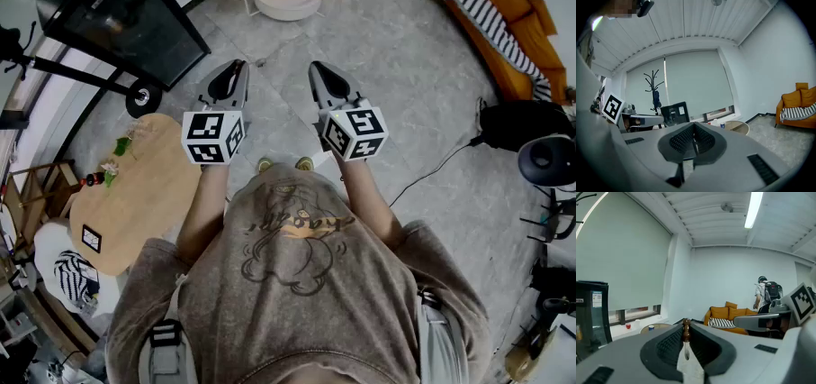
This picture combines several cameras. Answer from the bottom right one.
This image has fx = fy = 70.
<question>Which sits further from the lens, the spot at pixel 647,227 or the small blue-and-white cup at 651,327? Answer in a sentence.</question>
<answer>Of the pair the small blue-and-white cup at 651,327 and the spot at pixel 647,227, the one farther out is the spot at pixel 647,227.</answer>
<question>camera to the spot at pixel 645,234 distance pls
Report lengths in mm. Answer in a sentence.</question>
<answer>From the lens, the spot at pixel 645,234 is about 1021 mm away.</answer>
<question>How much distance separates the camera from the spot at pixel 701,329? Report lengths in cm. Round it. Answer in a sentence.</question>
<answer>The camera is separated from the spot at pixel 701,329 by 9 cm.</answer>
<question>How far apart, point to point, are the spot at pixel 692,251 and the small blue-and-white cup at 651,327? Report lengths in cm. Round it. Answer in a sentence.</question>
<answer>The estimated distance from the small blue-and-white cup at 651,327 to the spot at pixel 692,251 is 270 cm.</answer>
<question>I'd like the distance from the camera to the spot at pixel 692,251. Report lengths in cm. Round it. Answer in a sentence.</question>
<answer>Relative to the camera, the spot at pixel 692,251 sits at a depth of 265 cm.</answer>
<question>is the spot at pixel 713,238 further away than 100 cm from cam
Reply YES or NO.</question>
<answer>YES</answer>
